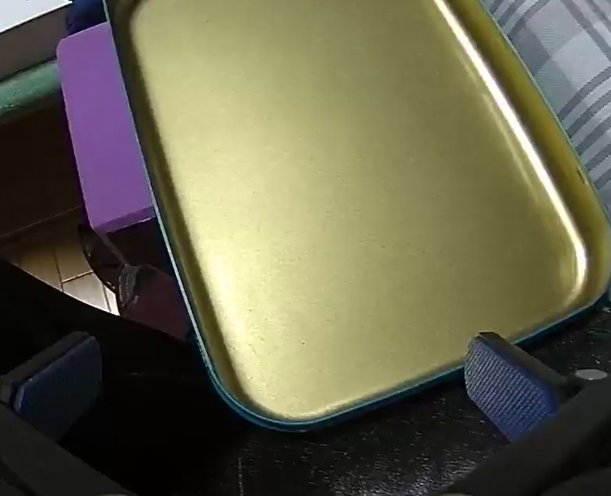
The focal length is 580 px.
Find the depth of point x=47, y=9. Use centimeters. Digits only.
35.5

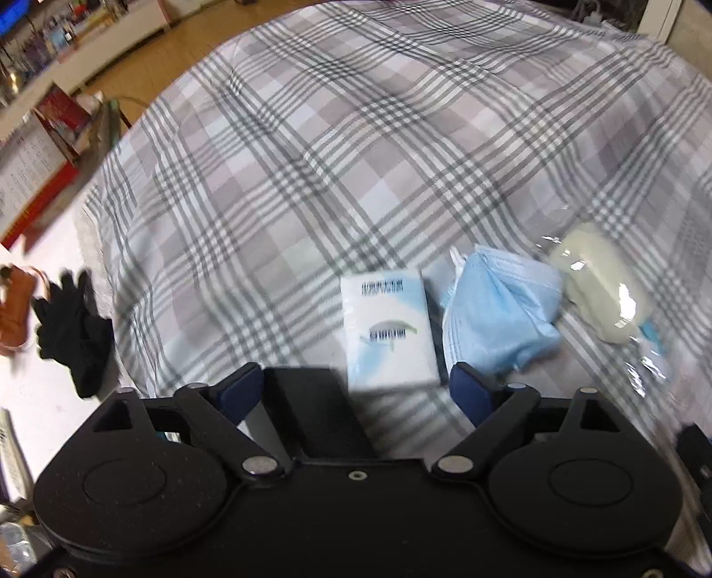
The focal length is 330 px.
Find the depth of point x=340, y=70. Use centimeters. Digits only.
27.3

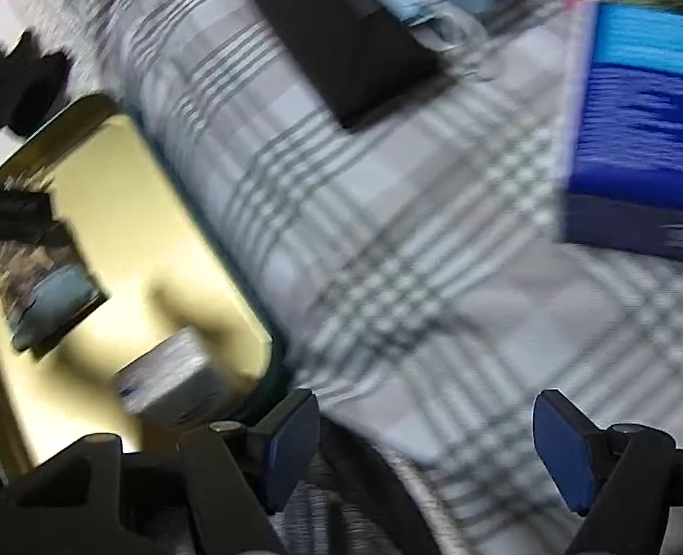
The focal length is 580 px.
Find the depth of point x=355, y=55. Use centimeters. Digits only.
24.7

